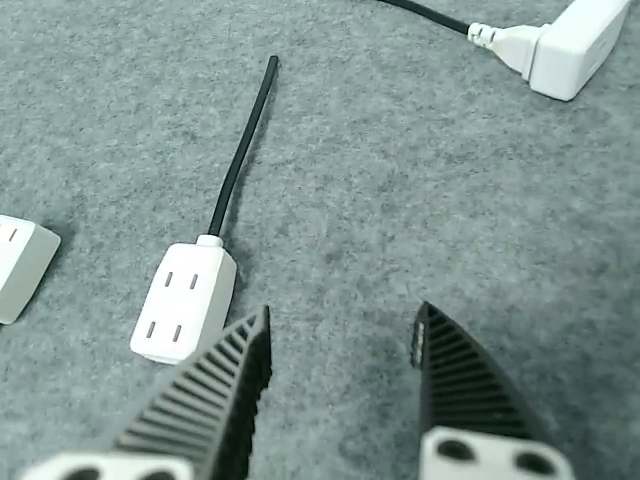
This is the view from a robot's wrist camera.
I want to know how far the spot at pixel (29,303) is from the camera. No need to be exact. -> The range from the camera to the spot at pixel (29,303) is 20 cm.
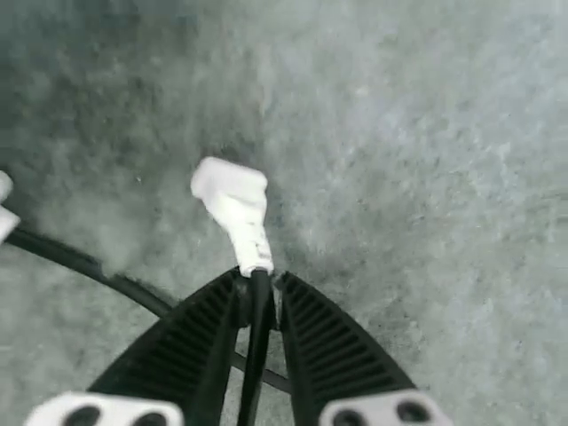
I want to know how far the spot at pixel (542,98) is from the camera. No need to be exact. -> The range from the camera to the spot at pixel (542,98) is 19 cm.
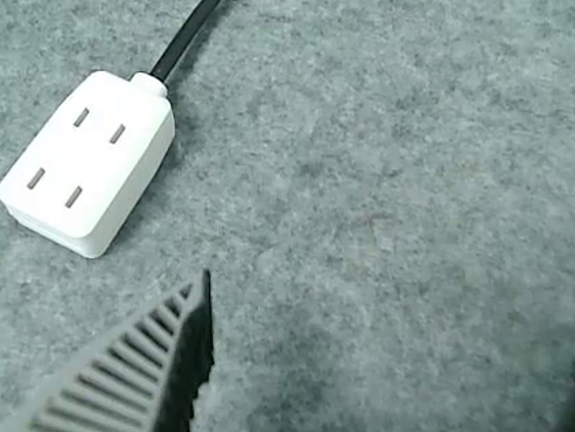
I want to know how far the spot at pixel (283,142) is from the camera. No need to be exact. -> The range from the camera to the spot at pixel (283,142) is 18 cm.
